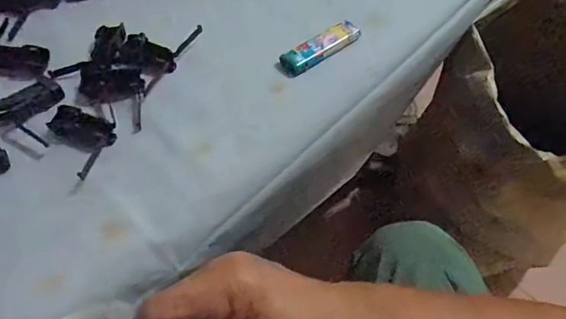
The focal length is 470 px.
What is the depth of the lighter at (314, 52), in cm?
41.5
